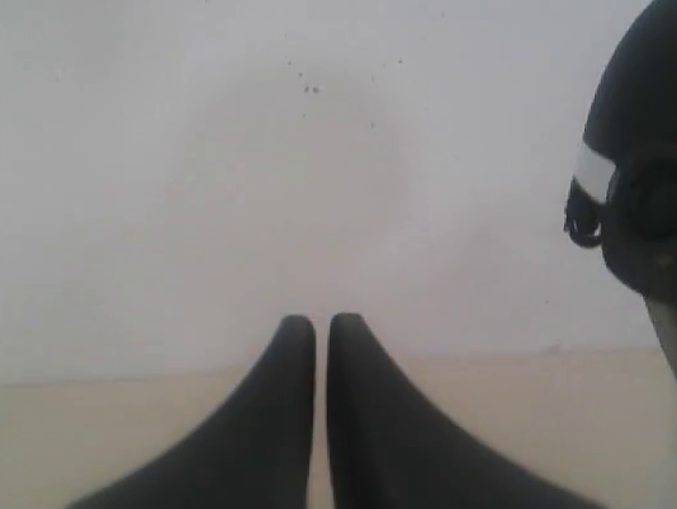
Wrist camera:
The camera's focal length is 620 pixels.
(1) What's the range from the camera to pixel [303, 297] (centimetres)? Answer in a sentence.
Solution: I'd say 70.3 centimeters.
(2) Could you estimate how far pixel [573, 282] is from the camera (centimetres)? Tell me briefly.
Solution: Depth: 76.9 centimeters.
(3) From where this photo was taken, how far away is pixel [545, 46] (centimetres)? Tell me briefly.
Solution: Somewhere near 66.2 centimeters.
